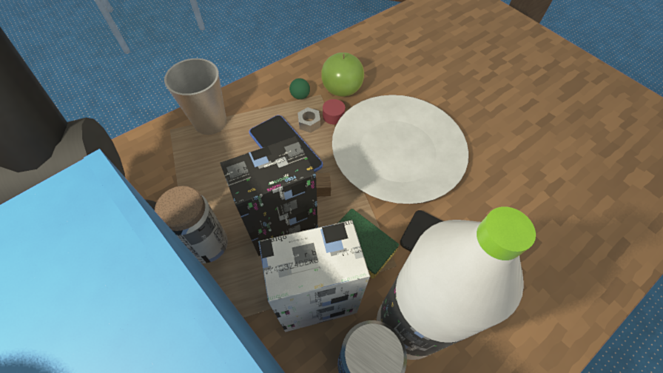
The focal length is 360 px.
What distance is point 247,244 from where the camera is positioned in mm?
541

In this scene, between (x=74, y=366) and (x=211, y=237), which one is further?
(x=211, y=237)

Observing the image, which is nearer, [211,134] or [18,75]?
[18,75]

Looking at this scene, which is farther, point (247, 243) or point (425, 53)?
point (425, 53)

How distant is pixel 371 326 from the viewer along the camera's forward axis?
0.368m

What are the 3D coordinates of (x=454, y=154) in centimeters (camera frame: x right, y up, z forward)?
(21.3, 5.6, 61.8)

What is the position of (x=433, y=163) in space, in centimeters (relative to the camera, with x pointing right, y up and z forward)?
(17.7, 3.9, 61.9)

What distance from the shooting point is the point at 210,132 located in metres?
0.644

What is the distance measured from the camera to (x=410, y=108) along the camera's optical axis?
672mm

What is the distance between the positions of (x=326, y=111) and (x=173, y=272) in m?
0.476

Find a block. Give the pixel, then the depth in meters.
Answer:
[323,184], 0.565 meters

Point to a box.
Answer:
(274, 190)

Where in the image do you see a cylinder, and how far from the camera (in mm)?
(333, 111), 651 mm

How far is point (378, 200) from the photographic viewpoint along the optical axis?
58.5 cm

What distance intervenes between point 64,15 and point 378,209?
86.73 inches

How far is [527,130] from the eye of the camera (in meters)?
0.667

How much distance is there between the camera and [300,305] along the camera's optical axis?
376mm

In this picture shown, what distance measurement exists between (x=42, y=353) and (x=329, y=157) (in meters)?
0.478

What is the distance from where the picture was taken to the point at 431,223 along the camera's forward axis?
21.88 inches

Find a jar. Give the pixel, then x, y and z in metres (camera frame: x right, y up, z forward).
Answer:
(193, 222), at (-0.164, -0.043, 0.426)

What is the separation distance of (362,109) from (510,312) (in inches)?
18.50
